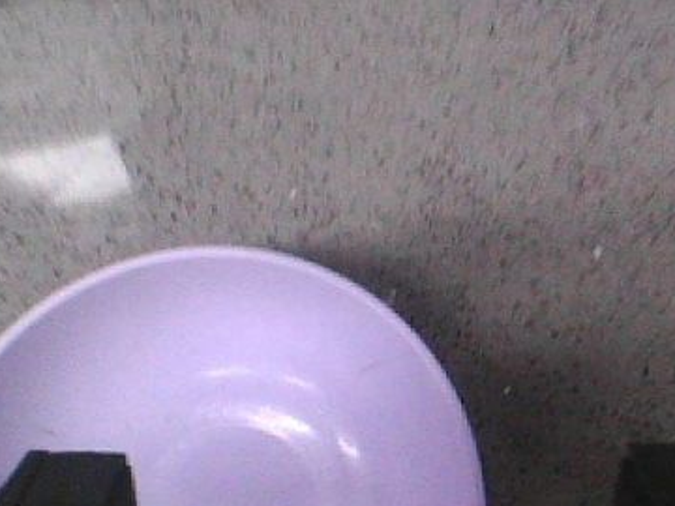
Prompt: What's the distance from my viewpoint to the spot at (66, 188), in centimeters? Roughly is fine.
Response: The spot at (66, 188) sits about 33 cm away.

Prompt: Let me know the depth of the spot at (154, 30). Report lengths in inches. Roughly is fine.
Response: Looks like 14 in.

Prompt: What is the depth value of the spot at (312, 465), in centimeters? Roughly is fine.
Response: 27 cm or so.

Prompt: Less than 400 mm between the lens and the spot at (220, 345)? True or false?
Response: true

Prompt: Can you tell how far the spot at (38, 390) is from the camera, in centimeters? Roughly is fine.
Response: 26 cm from the camera.

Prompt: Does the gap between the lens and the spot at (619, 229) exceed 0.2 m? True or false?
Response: true

